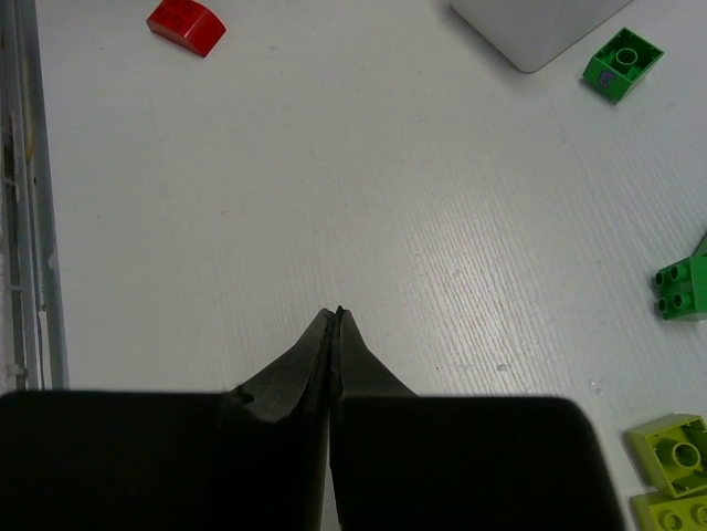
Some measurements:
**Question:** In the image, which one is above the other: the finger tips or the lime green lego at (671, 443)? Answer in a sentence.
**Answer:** The finger tips appear above the lime green lego at (671, 443) in the image.

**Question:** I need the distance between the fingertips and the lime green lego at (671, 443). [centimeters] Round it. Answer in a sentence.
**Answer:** The lime green lego at (671, 443) sits 21 cm from the gripper's fingertips.

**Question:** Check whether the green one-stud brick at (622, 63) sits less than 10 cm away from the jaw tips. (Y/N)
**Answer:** N

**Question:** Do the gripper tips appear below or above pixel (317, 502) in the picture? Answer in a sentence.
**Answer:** The gripper tips appear above pixel (317, 502) in the picture.

